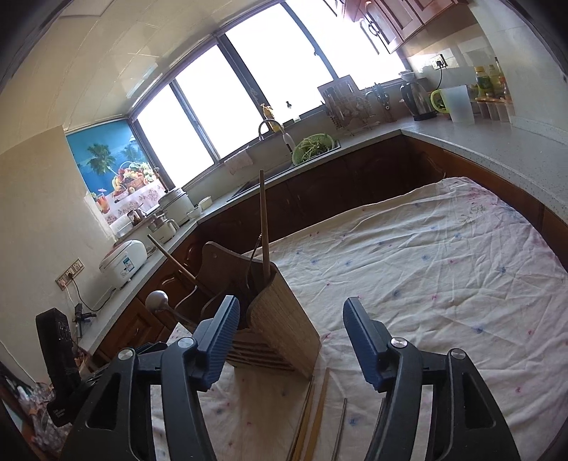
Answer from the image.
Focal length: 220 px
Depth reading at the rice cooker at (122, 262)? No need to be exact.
The camera is separated from the rice cooker at (122, 262) by 1.0m.
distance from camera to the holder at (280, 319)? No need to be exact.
From where the picture was taken, the holder at (280, 319) is about 0.2m away.
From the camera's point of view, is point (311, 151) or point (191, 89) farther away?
Of point (191, 89) and point (311, 151), the more distant from the viewpoint is point (191, 89).
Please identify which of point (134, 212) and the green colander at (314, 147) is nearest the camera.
Of point (134, 212) and the green colander at (314, 147), nearest the camera position is the green colander at (314, 147).
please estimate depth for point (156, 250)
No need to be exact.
The z-distance from the camera to point (156, 250) is 1.4m.
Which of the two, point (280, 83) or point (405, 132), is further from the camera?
For point (280, 83) versus point (405, 132), the deeper object is point (280, 83).
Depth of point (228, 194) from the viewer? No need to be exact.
The estimated depth of point (228, 194) from the camera is 1.7m.
